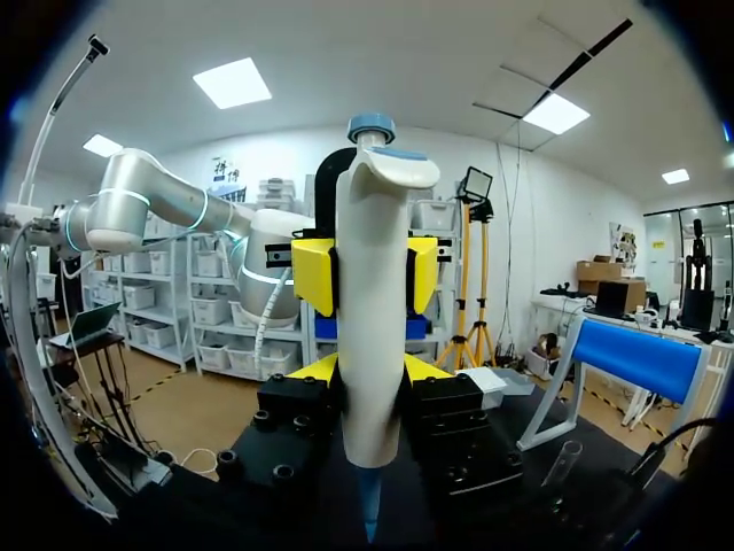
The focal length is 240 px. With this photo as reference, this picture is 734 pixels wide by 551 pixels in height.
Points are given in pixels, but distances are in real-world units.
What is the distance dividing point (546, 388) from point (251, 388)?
2.67 meters

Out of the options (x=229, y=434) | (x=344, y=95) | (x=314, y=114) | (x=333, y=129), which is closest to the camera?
(x=229, y=434)

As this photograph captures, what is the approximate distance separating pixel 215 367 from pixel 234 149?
235.8cm

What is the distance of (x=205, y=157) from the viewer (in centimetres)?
222.4

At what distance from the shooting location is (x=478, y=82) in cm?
142.1

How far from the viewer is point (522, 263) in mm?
2418

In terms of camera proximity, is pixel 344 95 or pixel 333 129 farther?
pixel 333 129

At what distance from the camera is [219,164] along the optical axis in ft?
7.34

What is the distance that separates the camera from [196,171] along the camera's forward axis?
87.36 inches

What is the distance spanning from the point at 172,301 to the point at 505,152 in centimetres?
396.8

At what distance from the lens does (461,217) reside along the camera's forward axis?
181.5 cm

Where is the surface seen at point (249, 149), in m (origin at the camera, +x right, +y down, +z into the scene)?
(-1.392, -1.355, 2.258)

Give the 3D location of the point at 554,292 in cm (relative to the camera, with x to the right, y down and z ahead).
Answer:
(179.2, 22.6, 187.6)

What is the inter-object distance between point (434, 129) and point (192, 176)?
2946mm

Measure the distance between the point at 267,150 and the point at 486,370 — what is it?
2744 millimetres

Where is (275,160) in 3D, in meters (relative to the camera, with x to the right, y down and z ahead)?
(-1.035, -1.173, 2.276)

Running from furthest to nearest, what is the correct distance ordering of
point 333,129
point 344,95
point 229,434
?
point 333,129, point 344,95, point 229,434

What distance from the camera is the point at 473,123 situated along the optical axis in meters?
2.10

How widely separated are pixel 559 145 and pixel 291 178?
3.25 metres

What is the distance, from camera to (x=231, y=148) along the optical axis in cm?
224.4

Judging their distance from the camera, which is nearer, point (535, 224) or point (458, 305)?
point (458, 305)

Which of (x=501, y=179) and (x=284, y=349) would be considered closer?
(x=284, y=349)

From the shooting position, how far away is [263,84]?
4.763 ft
